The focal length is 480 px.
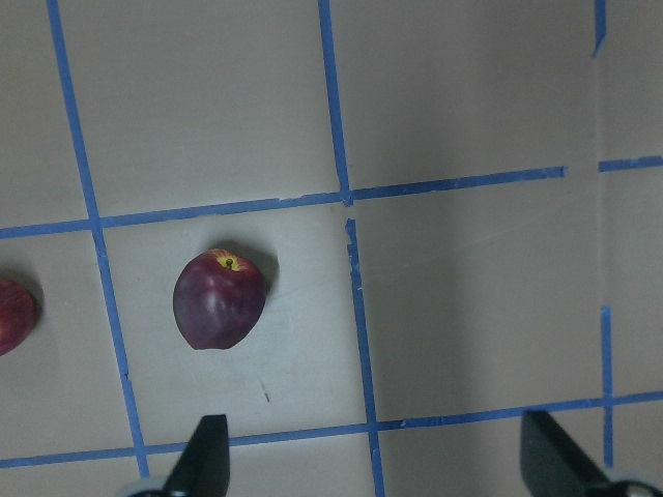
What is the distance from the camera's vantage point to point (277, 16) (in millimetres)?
421

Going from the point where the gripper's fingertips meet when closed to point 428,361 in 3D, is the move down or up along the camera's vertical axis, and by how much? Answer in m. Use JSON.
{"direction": "down", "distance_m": 0.053}

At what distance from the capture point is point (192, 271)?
406 mm

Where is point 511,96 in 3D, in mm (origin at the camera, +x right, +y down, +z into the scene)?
(160, -139, 433)

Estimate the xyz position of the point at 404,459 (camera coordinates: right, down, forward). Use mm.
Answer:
(73, 216, 496)

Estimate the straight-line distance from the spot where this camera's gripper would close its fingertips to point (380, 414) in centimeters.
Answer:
34.7

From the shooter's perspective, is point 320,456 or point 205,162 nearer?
point 205,162

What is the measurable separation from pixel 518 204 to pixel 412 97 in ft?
0.459

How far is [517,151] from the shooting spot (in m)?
0.441

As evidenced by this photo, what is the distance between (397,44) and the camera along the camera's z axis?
1.395ft

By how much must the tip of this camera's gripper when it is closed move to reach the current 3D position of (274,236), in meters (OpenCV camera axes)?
(-0.070, -0.071, 0.296)

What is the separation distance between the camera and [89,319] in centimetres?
47.0

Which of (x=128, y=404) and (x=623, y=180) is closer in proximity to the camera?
(x=623, y=180)

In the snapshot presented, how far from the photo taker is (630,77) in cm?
43.0

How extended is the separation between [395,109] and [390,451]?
13.42 inches

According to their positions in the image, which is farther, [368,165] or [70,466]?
[70,466]

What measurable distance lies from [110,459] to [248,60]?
0.421 metres

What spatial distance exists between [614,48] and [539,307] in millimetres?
244

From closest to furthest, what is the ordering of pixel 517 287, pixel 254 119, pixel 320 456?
1. pixel 254 119
2. pixel 517 287
3. pixel 320 456

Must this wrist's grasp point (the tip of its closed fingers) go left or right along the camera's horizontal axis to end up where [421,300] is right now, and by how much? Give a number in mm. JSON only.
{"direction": "right", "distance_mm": 72}

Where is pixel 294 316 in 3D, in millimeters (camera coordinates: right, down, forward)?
(-39, 65, 470)

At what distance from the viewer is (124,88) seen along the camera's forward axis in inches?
16.97

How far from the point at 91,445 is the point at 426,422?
1.129 ft

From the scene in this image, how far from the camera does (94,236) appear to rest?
1.493 feet

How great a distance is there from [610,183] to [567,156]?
0.162 feet

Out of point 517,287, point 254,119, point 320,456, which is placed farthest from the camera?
point 320,456

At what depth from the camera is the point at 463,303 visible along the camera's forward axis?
1.532ft
